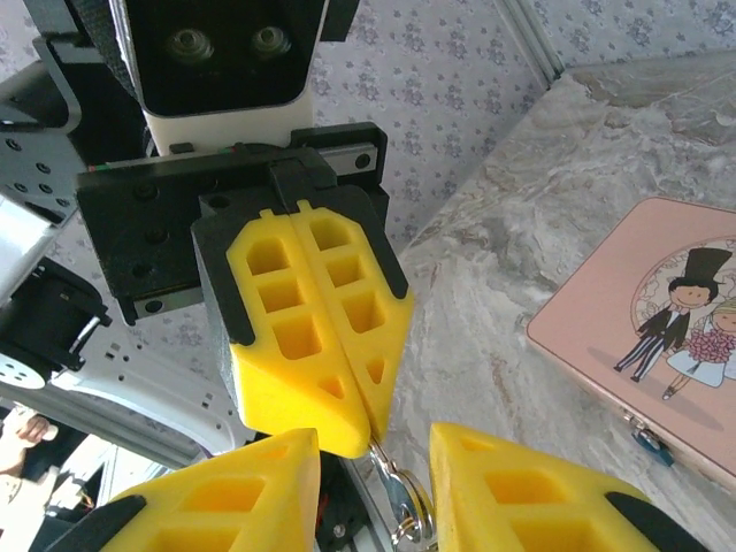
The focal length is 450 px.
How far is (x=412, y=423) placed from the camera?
548 millimetres

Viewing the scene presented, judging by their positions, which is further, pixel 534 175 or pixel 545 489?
pixel 534 175

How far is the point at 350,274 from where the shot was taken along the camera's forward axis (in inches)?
4.73

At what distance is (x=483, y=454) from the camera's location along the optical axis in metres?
0.076

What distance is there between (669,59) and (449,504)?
78.6cm

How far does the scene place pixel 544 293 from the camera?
0.535 metres

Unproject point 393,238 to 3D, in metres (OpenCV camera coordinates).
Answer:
(0.045, -0.070, 0.858)

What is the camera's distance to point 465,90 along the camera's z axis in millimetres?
817

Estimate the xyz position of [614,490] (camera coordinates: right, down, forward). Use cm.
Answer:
(3.5, 3.1, 6.4)

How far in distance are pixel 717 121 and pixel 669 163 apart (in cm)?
6.9

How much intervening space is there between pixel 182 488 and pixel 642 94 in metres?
0.759

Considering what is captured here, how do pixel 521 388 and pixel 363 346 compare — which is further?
pixel 521 388

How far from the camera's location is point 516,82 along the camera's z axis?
2.784ft

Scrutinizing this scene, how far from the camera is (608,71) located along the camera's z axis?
2.362 ft

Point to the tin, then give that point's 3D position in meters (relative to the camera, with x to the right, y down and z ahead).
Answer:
(621, 311), at (0.205, 0.029, 0.363)

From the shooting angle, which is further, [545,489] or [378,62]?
[378,62]

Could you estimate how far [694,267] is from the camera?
345 millimetres

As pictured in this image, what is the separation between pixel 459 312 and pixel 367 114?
0.380 m
